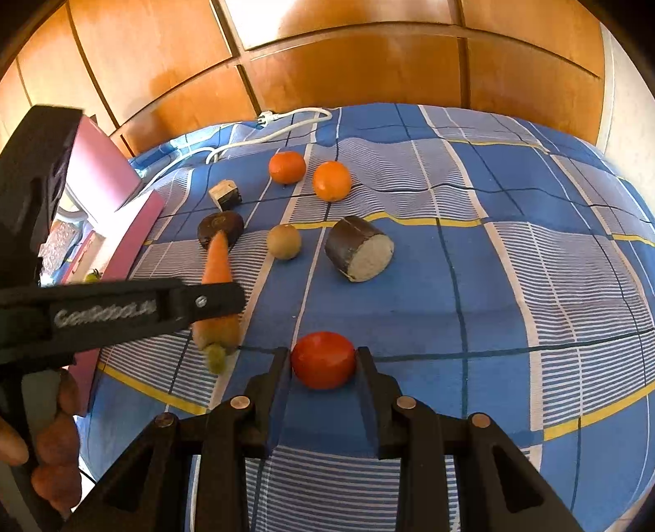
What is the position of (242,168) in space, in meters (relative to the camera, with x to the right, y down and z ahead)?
(-0.107, -0.128, 0.298)

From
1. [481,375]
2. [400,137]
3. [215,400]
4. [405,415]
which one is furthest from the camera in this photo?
[400,137]

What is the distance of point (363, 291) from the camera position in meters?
0.15

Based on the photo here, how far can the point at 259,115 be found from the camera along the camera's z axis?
43.1cm

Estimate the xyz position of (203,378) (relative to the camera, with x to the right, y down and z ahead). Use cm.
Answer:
(-7.7, 6.9, 13.3)

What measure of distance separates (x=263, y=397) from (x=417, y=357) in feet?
0.26

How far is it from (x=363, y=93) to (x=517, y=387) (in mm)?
472

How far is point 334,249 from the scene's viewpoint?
5.99 inches

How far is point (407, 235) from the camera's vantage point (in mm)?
179

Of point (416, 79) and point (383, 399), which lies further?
point (416, 79)

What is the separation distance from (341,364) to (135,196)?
510 mm

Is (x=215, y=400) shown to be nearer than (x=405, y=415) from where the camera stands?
No

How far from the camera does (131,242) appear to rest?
0.23 m

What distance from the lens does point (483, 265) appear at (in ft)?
0.48

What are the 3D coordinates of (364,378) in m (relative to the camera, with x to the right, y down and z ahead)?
(0.015, 0.044, 0.093)

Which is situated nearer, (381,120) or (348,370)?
(348,370)

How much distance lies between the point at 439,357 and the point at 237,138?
1.467ft

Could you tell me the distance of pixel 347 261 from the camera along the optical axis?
144mm

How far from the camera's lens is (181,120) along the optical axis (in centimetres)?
42.7

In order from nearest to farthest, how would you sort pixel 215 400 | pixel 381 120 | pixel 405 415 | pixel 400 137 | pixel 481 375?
pixel 405 415 < pixel 481 375 < pixel 215 400 < pixel 400 137 < pixel 381 120

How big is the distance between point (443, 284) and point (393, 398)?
88 millimetres

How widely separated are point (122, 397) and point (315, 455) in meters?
0.16

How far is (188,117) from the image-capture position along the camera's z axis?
422 mm
